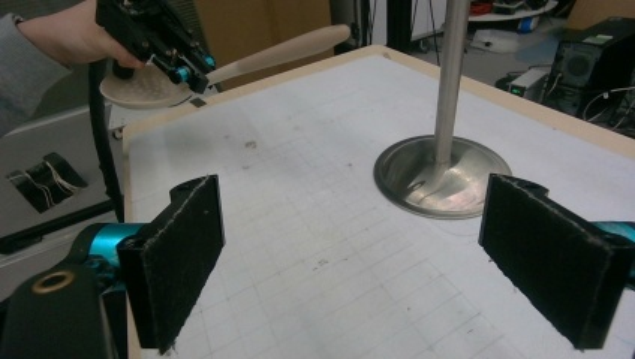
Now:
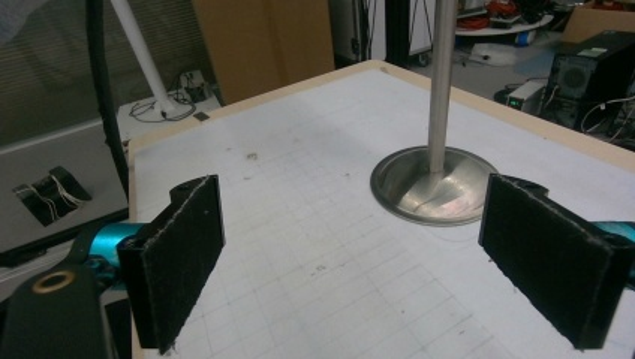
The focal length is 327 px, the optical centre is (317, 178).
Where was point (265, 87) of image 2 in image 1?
[263, 72]
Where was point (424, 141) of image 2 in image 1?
[430, 130]
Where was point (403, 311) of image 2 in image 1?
[409, 308]
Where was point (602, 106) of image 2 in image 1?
[606, 95]
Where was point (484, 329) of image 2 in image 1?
[493, 328]
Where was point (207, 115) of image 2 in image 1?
[204, 102]
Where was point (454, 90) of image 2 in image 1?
[462, 78]
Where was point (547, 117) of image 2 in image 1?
[550, 105]
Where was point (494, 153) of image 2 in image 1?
[502, 143]
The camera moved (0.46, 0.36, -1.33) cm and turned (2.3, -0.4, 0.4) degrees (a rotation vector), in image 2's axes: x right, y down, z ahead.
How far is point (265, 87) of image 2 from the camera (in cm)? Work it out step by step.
Same point in image 1: (263, 72)
Lens distortion: small
Corrected for the turn = (263, 72) rotated by (-2.3, 0.4, -0.4) degrees = (265, 87)
Disparity in x = 265 - 265 = 0 px, too small to triangulate
Depth: about 187.7 cm
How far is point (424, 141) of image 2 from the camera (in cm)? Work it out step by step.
Same point in image 1: (430, 130)
Lens distortion: small
Corrected for the turn = (430, 130) rotated by (-2.3, 0.4, -0.4) degrees = (432, 142)
Disparity in x = 432 - 424 = 8 px, too small to triangulate
Depth: about 45.0 cm
